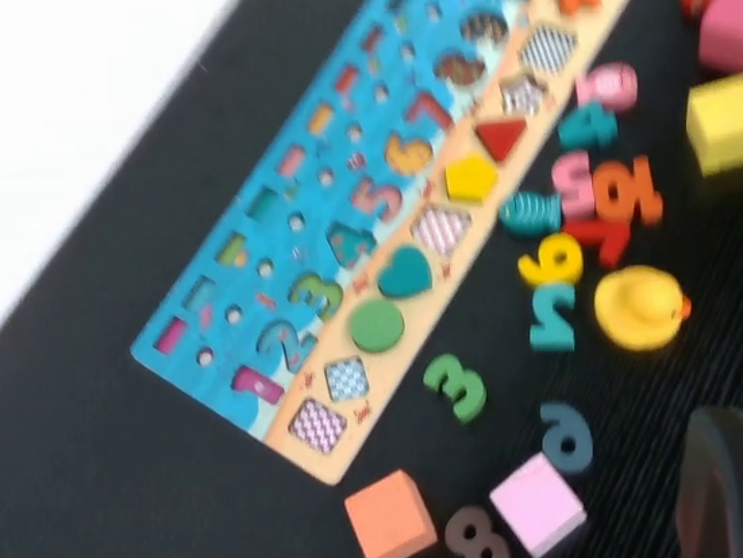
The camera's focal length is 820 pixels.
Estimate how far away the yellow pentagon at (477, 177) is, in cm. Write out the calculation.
Actual span: about 3.5 cm
Edge pixels: (445, 177), (496, 177)
Apparent span = 496 - 445 = 51 px
Distance = focal length * actual span / apparent span = 820 * 3.5 / 51 = 56.3 cm
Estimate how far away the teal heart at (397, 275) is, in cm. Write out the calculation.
Actual span: about 3.6 cm
Edge pixels: (378, 286), (427, 261)
Apparent span = sqrt((427 - 378)^2 + (286 - 261)^2) = 55 px
Distance = focal length * actual span / apparent span = 820 * 3.6 / 55 = 53.7 cm
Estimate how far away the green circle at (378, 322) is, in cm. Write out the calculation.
Actual span: about 3.4 cm
Edge pixels: (356, 344), (395, 306)
Apparent span = sqrt((395 - 356)^2 + (344 - 306)^2) = 54 px
Distance = focal length * actual span / apparent span = 820 * 3.4 / 54 = 51.6 cm
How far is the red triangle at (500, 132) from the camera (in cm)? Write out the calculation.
Actual span: about 2.9 cm
Edge pixels: (486, 147), (515, 119)
Apparent span = sqrt((515 - 486)^2 + (147 - 119)^2) = 40 px
Distance = focal length * actual span / apparent span = 820 * 2.9 / 40 = 59.5 cm
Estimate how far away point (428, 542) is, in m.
0.452
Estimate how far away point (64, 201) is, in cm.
62.5
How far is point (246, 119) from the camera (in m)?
0.636
